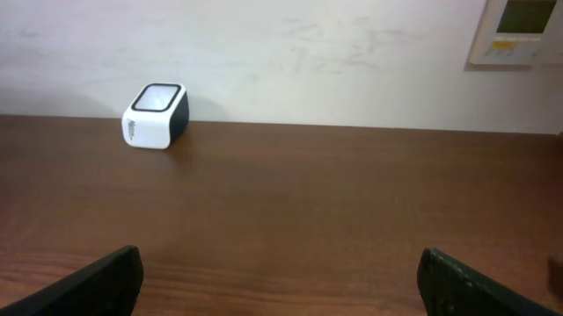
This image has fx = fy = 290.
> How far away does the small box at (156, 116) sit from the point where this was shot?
49.7cm
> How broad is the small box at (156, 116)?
11.9cm
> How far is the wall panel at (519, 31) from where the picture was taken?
50.3cm
